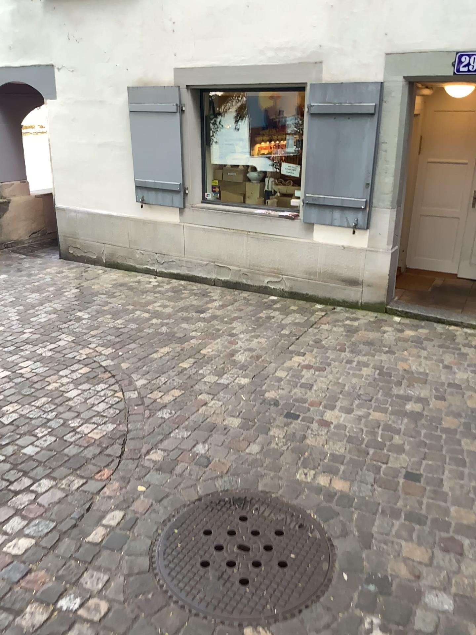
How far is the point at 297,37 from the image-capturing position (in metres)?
4.69

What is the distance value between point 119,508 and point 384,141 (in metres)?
3.63

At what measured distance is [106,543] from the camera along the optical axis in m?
2.16

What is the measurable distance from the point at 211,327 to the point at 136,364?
874 mm

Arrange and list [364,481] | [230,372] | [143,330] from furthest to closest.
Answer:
1. [143,330]
2. [230,372]
3. [364,481]

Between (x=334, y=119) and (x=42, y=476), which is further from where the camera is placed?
(x=334, y=119)

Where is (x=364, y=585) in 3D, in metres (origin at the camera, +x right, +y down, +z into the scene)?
(0.47, 1.01, 1.94)

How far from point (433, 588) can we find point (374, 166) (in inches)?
138

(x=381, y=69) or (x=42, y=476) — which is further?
(x=381, y=69)

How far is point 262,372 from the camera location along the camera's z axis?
12.2 feet

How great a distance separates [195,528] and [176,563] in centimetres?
21

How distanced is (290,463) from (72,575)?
115 centimetres

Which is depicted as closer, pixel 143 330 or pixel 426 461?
pixel 426 461

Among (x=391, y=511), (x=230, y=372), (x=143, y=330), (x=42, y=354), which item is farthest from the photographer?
(x=143, y=330)

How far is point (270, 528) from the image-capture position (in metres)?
2.25

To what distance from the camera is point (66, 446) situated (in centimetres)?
288

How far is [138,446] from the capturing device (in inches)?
112

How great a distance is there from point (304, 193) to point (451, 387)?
2.34 metres

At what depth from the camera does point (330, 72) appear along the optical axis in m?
4.53

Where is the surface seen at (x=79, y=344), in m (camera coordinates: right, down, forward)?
(-1.28, 0.28, 4.32)

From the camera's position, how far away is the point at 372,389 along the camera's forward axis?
11.3 feet

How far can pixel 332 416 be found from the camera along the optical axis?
122 inches

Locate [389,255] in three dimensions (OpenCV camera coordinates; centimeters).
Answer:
(140, -50, 486)
